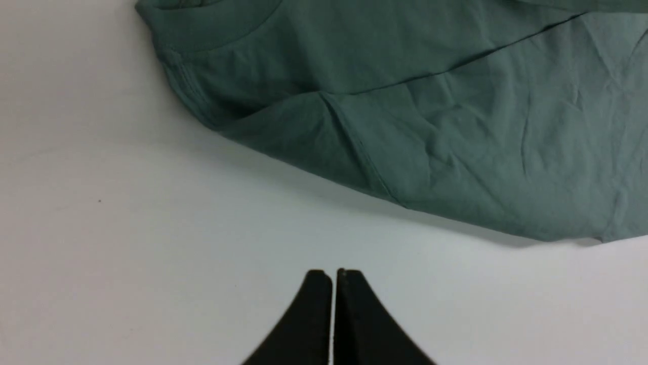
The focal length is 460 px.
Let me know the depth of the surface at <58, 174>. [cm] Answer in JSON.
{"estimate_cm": 22.9}
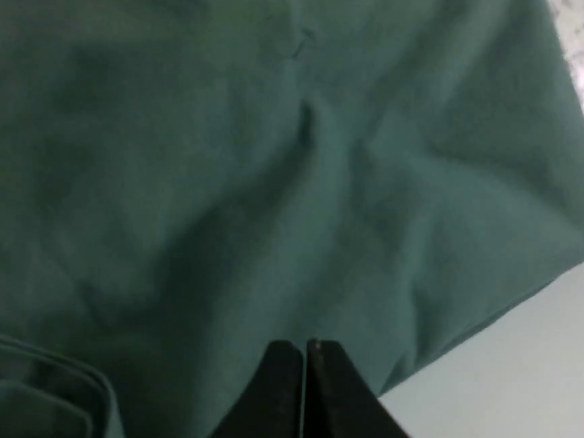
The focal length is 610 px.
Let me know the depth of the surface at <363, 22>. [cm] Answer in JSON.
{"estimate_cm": 23.8}
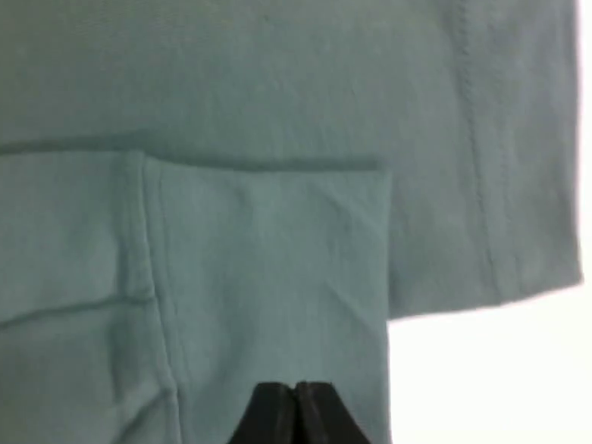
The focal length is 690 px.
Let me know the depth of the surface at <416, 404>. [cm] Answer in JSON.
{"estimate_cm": 21.4}
